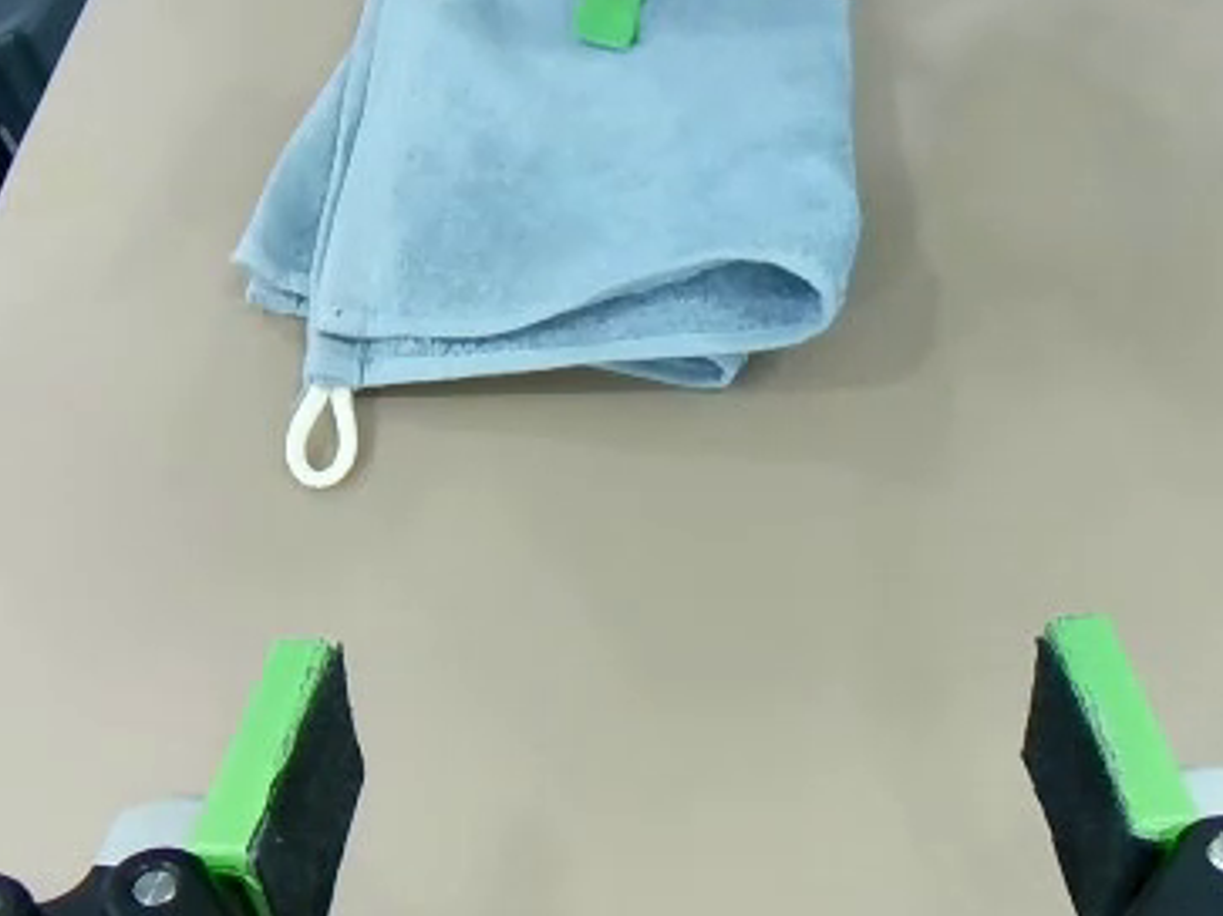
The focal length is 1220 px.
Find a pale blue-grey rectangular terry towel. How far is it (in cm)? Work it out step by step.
Pixel: (496, 200)
Endpoints: (277, 163), (850, 163)
Size in the image = 850 - 277 = 573 px
Physical size ≈ 19.7 cm
Distance = focal length * physical size / size in the image = 1220 * 19.7 / 573 = 41.9 cm
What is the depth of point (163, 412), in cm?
36.6
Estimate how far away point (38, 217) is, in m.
0.411
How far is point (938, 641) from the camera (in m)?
0.328
